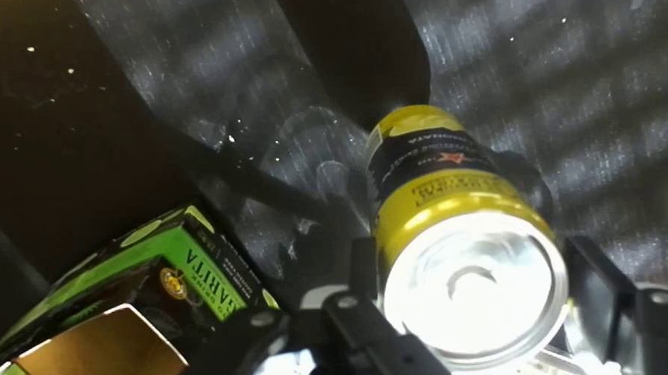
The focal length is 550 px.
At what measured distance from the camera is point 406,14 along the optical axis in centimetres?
28.4

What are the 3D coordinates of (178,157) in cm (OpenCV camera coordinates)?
(-8.7, -1.7, 31.7)

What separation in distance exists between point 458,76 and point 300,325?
209 millimetres

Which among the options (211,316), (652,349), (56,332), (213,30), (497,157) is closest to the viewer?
(652,349)

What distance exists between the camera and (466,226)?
152 millimetres

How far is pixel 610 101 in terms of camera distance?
0.297 meters

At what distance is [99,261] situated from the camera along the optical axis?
297 mm

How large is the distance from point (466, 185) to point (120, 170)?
0.740ft

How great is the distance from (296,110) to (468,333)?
179mm

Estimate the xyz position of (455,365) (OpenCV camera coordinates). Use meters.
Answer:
(0.037, 0.054, 0.162)

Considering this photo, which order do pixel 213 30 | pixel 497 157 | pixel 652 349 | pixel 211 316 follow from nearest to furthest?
pixel 652 349 < pixel 211 316 < pixel 213 30 < pixel 497 157

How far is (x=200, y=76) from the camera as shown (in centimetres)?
29.9

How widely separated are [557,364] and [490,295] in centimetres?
17.4

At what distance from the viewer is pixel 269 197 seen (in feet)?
1.065

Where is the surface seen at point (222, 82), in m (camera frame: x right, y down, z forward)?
(-0.059, -0.056, 0.300)

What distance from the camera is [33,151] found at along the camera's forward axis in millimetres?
317

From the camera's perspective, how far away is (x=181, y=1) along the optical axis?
285 mm

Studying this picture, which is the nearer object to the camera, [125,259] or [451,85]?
[125,259]

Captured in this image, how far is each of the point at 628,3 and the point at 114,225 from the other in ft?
1.025

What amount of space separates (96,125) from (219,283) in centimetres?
11.1

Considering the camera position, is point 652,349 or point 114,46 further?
point 114,46

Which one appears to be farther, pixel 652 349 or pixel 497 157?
pixel 497 157

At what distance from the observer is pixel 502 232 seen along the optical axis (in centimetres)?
15.3
